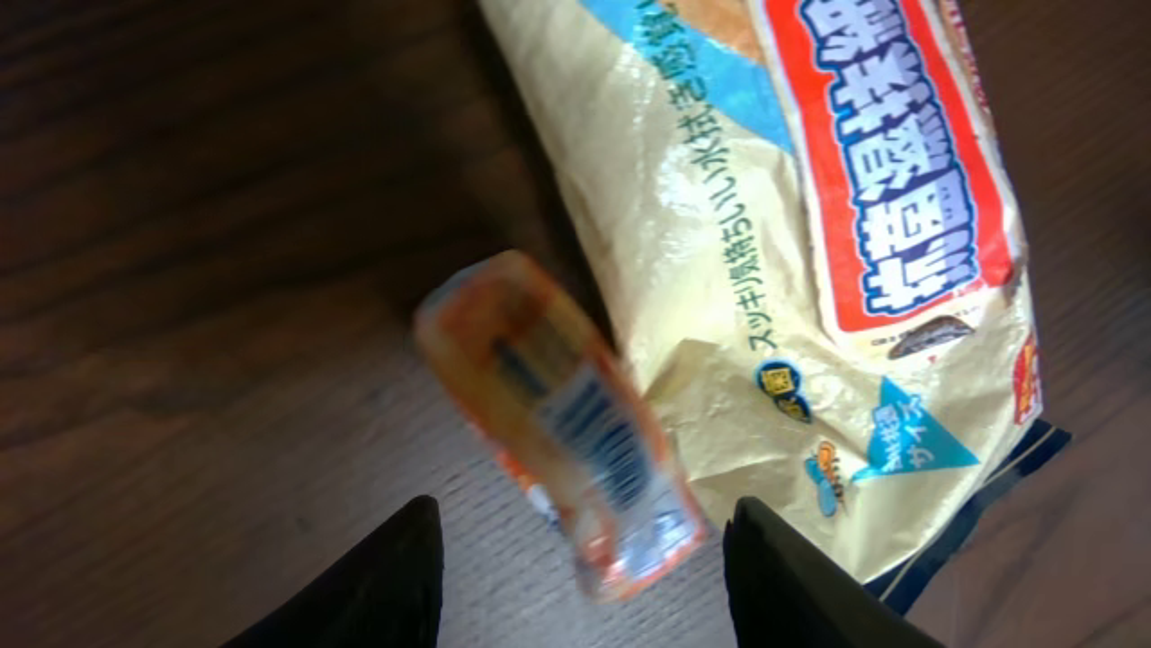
**Question:** What is the longest dimension of the packet at (517, 353), in cm?
**Answer:** 7.2

**Question:** Checking: how far is the packet at (517, 353) from my camera right now, in cm?
**Answer:** 10.9

**Question:** Determine the physical width of the packet at (517, 353). Give it in cm.
**Answer:** 3.0

